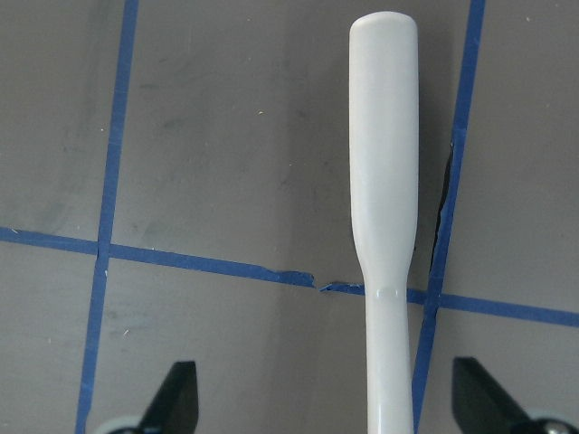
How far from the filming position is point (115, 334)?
308mm

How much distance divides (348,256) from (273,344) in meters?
0.083

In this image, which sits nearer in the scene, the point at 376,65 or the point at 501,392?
the point at 501,392

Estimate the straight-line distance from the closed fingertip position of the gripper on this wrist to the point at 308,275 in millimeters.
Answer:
138

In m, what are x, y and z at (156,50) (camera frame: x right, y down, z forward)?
(-0.093, -0.118, 0.293)

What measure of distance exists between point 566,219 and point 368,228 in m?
0.150

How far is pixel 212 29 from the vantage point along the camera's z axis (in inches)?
11.42

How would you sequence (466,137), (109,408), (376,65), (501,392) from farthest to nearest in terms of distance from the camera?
(109,408) → (466,137) → (376,65) → (501,392)

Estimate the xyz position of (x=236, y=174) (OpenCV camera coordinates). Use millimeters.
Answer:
(-38, -31, 296)

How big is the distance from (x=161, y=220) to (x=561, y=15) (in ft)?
1.000

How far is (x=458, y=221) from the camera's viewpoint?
0.948 ft

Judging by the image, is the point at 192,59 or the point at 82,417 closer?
the point at 192,59

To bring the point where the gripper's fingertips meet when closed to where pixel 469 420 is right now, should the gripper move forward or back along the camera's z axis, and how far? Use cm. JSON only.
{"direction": "back", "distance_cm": 2.8}

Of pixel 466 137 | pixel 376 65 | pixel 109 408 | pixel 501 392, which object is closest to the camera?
pixel 501 392

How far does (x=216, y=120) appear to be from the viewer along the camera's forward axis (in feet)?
0.965

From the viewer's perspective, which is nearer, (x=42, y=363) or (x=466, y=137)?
(x=466, y=137)

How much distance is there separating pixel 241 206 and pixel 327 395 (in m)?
0.149

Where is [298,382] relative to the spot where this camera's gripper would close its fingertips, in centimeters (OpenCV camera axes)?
(-0.6, 6.1, 14.2)

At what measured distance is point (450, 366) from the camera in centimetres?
30.0

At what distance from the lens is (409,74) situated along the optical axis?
0.785 ft

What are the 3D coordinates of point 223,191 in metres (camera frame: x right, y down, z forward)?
(-0.047, -0.019, 0.297)

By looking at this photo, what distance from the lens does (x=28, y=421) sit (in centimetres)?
31.6

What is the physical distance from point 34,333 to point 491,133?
1.172 ft

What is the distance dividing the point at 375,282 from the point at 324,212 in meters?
0.072

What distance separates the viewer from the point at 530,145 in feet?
0.929

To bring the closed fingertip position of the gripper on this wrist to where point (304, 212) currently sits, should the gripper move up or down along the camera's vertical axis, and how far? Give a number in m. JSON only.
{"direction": "up", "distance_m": 0.062}

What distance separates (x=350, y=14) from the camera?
0.932 feet
